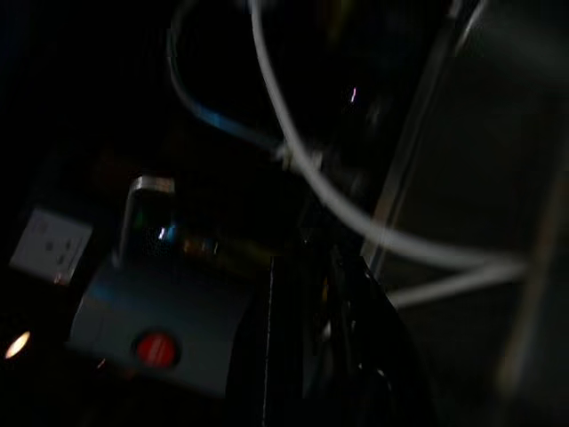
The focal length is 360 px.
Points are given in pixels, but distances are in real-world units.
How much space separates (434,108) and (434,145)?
0.05 metres

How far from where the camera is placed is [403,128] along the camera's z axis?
1.575ft

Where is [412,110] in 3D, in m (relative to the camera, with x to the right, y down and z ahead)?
(0.165, -0.129, 0.470)

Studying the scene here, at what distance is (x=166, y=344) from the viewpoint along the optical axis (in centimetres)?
33.0

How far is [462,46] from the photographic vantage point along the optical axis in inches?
17.96

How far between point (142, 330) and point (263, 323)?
0.30m

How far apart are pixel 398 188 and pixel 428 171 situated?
0.04 metres

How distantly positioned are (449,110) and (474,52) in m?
0.08

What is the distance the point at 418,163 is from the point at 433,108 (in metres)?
0.08

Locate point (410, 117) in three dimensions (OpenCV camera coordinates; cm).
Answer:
(16.1, -11.9, 46.8)

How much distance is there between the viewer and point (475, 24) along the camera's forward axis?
44.5cm

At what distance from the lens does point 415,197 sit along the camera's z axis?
0.43 meters

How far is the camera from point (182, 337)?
33.3 centimetres

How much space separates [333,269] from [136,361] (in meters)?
0.30

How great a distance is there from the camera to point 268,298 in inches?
3.13

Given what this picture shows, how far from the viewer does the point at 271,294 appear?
8.1cm

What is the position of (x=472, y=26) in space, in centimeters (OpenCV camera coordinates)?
(23.2, -22.7, 44.8)

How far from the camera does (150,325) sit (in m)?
0.33
